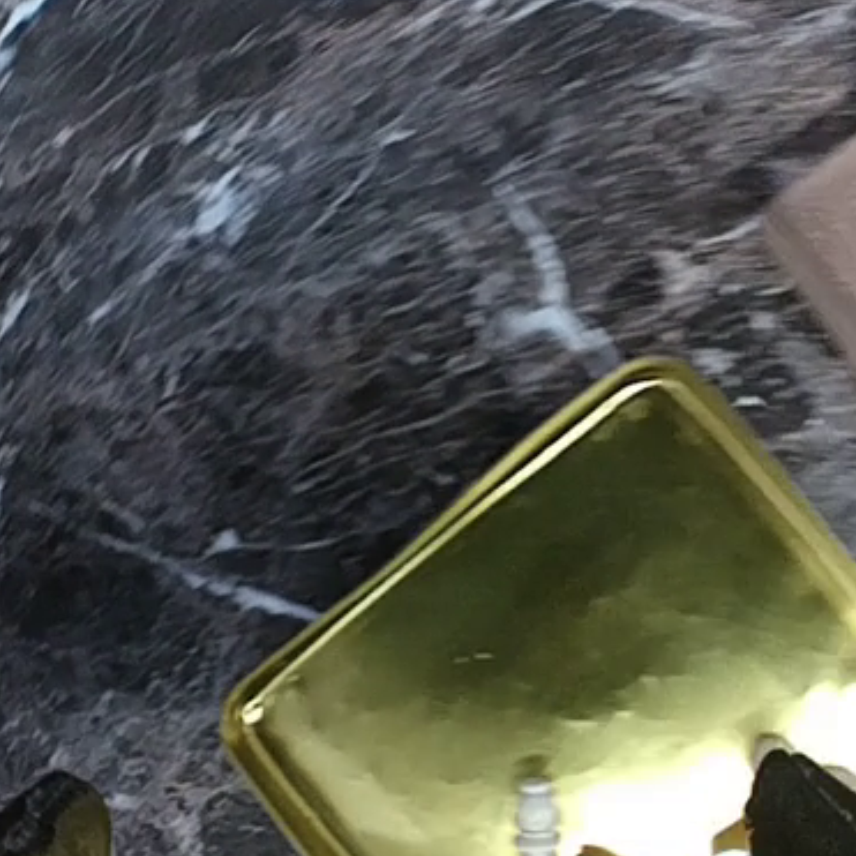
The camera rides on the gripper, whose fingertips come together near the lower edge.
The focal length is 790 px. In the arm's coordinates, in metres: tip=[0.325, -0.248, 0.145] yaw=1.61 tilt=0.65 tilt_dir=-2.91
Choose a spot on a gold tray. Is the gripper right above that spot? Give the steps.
Gold tray: pixel (628, 605)
Where the gripper would land: (495, 683)
Offset right in the image ≈ 0.038 m
Offset up in the image ≈ 0.021 m
Image right, in the arm's axes = (cos(yaw), sin(yaw)) = (cos(1.61), sin(1.61)) = (-0.039, 0.999)
Image up, in the arm's axes = (-sin(yaw), cos(yaw)) = (-0.999, -0.039)
Move = offset right * image right + offset up * image up = 0.038 * (-0.039, 0.999) + 0.021 * (-0.999, -0.039) = (-0.022, 0.037) m
Goal = tip + move = (0.325, -0.248) + (-0.022, 0.037) = (0.303, -0.211) m
Distance to move = sqrt((-0.022)^2 + 0.037^2) = 0.043 m
Lined up (within 0.02 m)? 0.043 >= 0.02, so no
